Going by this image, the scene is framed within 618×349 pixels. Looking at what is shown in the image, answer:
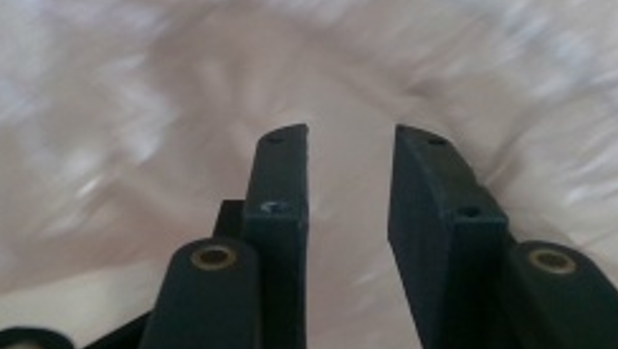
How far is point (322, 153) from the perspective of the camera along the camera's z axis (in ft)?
0.745

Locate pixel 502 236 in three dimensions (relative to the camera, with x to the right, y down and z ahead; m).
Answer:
(0.028, 0.009, 0.081)

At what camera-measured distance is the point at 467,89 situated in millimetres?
225

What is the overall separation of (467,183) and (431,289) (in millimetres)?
18

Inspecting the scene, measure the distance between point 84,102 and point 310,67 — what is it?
0.095 metres

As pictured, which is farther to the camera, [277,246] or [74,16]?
[74,16]

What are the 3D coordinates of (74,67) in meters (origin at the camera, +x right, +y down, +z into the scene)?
(-0.098, -0.045, 0.225)

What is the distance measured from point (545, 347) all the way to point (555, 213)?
0.574 feet

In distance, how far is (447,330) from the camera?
8.6cm

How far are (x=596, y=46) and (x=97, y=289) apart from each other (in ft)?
0.757

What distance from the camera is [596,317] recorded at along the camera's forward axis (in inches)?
2.58

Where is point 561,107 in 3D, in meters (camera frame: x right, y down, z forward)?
(0.101, -0.027, 0.222)

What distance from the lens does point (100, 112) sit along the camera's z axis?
0.226 meters

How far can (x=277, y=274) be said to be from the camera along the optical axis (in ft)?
0.272

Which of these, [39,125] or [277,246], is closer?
[277,246]

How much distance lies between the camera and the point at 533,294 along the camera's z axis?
0.070 metres

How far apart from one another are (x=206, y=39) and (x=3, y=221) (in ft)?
0.374

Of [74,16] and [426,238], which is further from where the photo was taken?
[74,16]

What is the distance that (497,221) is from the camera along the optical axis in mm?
80

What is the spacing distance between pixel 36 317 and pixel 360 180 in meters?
0.151

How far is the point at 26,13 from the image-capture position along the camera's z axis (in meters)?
0.221
